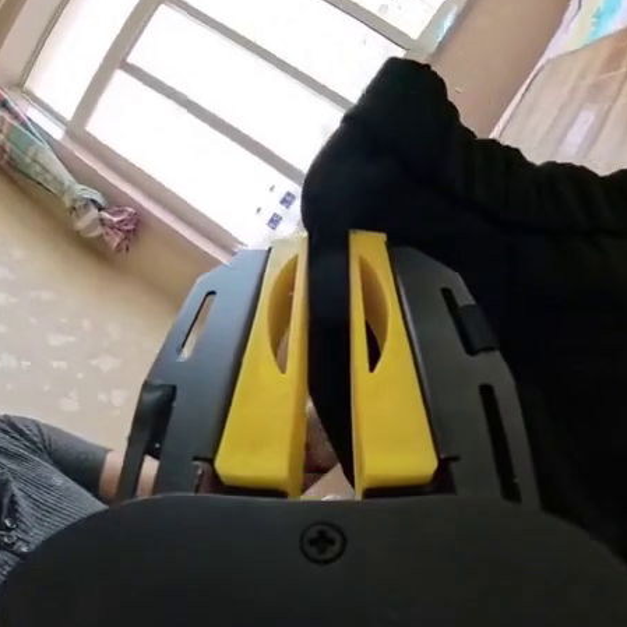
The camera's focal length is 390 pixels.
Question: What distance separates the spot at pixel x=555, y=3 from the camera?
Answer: About 1.16 meters.

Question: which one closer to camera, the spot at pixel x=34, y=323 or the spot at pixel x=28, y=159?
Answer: The spot at pixel x=34, y=323.

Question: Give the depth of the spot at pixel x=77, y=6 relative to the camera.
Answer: About 1.63 meters.

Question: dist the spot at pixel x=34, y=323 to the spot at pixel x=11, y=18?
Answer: About 1.86 meters.

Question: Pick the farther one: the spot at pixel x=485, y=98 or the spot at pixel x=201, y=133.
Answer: The spot at pixel x=201, y=133.

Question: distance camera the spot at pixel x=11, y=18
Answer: About 1.42 meters.

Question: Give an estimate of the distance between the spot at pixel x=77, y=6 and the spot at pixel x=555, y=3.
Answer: About 2.69 meters.

